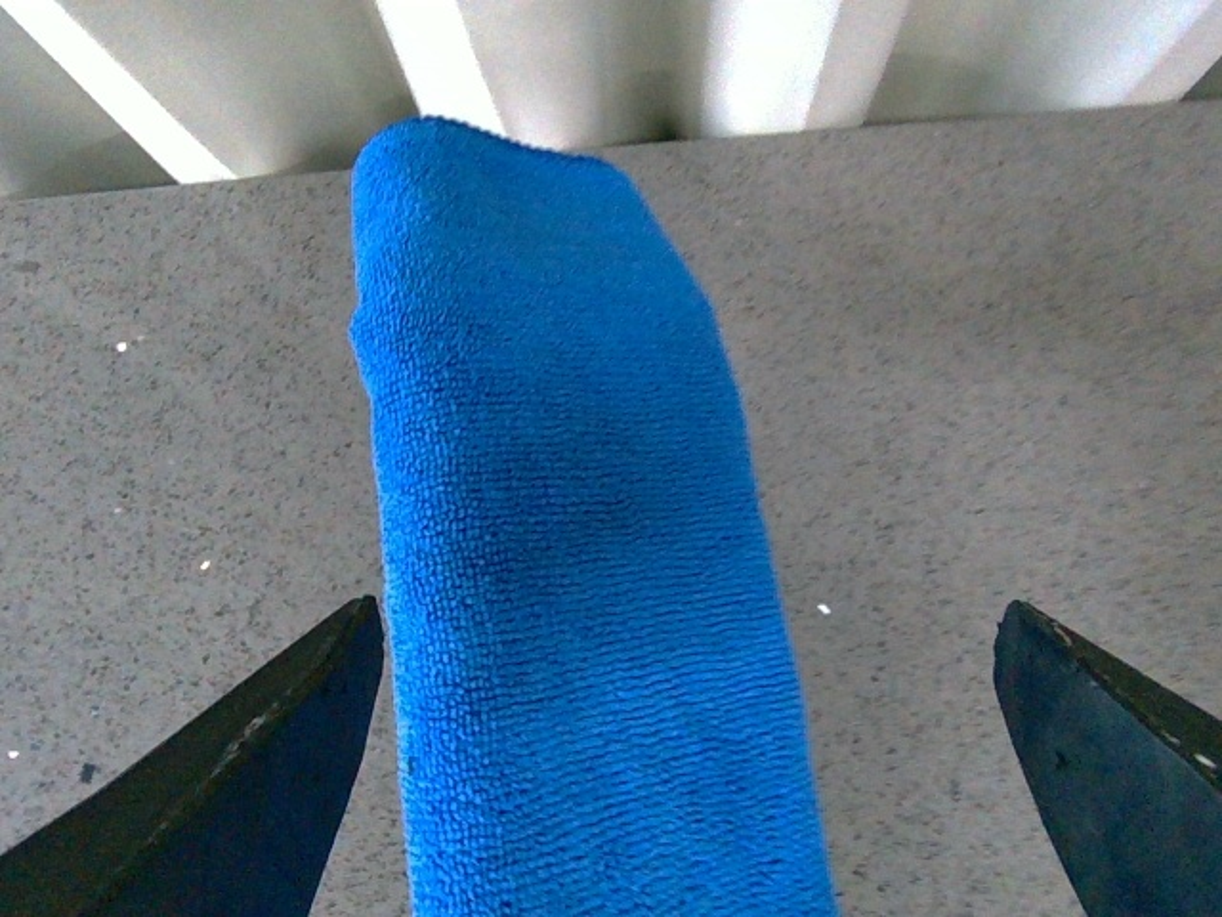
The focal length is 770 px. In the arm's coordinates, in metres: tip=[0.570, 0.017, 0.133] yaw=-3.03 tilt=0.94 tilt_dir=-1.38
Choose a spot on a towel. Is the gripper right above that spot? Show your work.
Towel: at (604, 759)
Going straight down, the gripper lands at: (678, 701)
Gap right in the image ≈ -0.015 m
Gap up in the image ≈ -0.012 m
Image right, in the arm's axes = (cos(yaw), sin(yaw)) = (cos(-3.03), sin(-3.03)) = (-0.994, -0.111)
Image up, in the arm's axes = (-sin(yaw), cos(yaw)) = (0.111, -0.994)
Move = gap right * image right + gap up * image up = -0.015 * (-0.994, -0.111) + (-0.012) * (0.111, -0.994) = (0.014, 0.014) m
Target = tip + move = (0.570, 0.017) + (0.014, 0.014) = (0.584, 0.031) m
Distance to move = sqrt(0.014^2 + 0.014^2) = 0.01980 m
Lined up (within 0.02 m)? 0.01980 < 0.02, so yes
